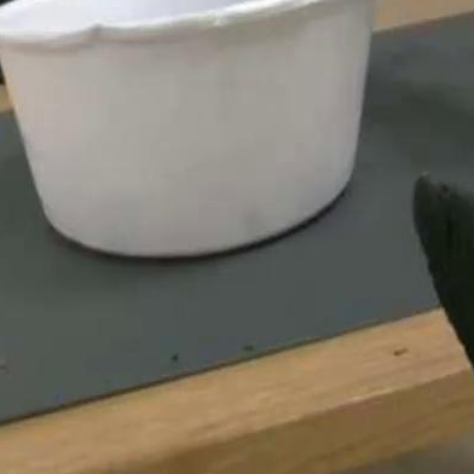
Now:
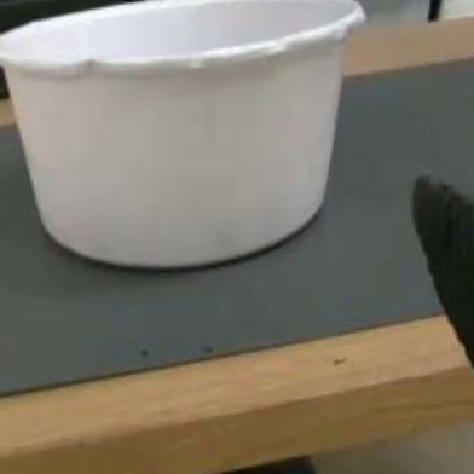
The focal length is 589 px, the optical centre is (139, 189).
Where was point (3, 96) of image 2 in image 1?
out of view
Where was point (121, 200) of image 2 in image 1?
[137, 184]
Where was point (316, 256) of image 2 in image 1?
[354, 232]
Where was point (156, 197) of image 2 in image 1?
[177, 179]
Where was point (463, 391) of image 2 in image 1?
out of view
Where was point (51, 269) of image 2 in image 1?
[59, 266]
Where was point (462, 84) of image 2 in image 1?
out of view
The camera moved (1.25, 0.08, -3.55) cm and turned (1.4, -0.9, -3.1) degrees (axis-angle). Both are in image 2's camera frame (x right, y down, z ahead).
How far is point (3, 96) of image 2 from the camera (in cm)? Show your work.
Same point in image 1: out of view, so can't triangulate
Depth: about 74.0 cm
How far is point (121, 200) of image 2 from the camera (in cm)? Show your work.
Same point in image 1: (137, 184)
Lens distortion: small
With the camera's turn undone = (137, 184) rotated by (-1.4, 0.9, 3.1) degrees = (146, 199)
Shift in x = 146 - 121 = 25 px
Pixels from centre = 146 - 139 = 7 px
Depth = (focal length * move right - pixels from centre * move ahead) / shift = (589 * 1.25 - 7 * (-3.55)) / 25 = (736.25 - (-24.85)) / 25 = 761.1 / 25 = 30.4 cm
